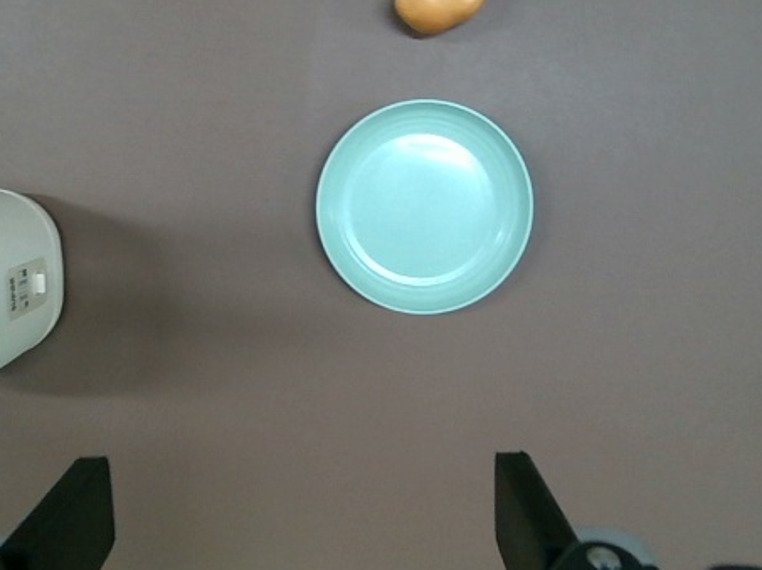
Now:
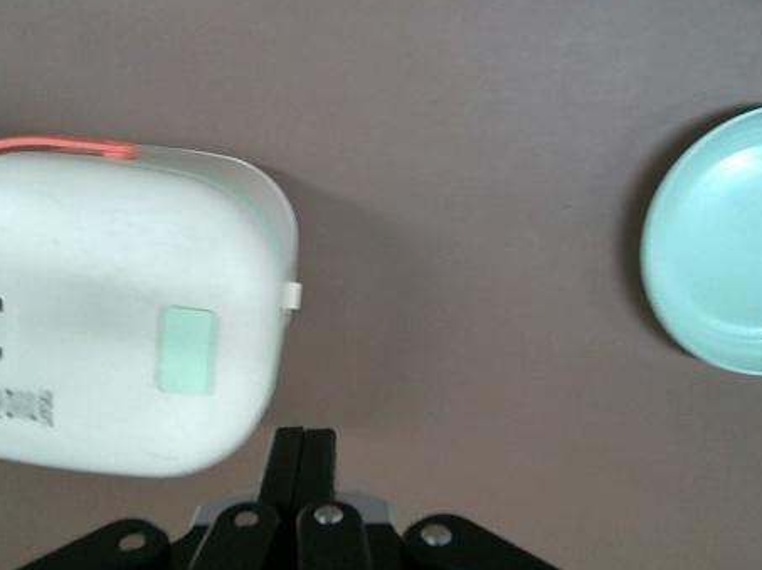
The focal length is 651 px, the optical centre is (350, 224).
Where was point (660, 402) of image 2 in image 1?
[368, 346]
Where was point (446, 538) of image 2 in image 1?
on the gripper
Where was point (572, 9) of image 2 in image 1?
[243, 52]
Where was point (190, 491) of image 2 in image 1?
[15, 456]
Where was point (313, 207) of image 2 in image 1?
[76, 221]
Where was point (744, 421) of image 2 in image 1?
[438, 354]
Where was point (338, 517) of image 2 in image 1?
on the gripper
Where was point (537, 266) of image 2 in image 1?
[251, 248]
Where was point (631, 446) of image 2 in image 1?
[352, 384]
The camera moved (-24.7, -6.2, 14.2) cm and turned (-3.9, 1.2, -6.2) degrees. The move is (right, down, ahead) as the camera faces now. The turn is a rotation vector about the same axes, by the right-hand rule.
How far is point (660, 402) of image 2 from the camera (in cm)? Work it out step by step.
Match in image 1: (368, 346)
Lens distortion: small
With the camera's turn undone = (368, 346) rotated by (3.9, -1.2, 6.2) degrees = (344, 301)
Parallax in x = 344 - 660 = -316 px
Pixels from centre = 344 - 350 = -6 px
Depth = (focal length * move right - pixels from centre * move ahead) / parallax = (651 * (-24.7) - (-6) * 14.2) / (-316) = (-16079.7 - (-85.2)) / (-316) = -15994.5 / (-316) = 50.6 cm
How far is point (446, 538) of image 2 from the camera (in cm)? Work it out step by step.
Match in image 1: it moves with the camera, so can't triangulate
Depth: about 10.0 cm
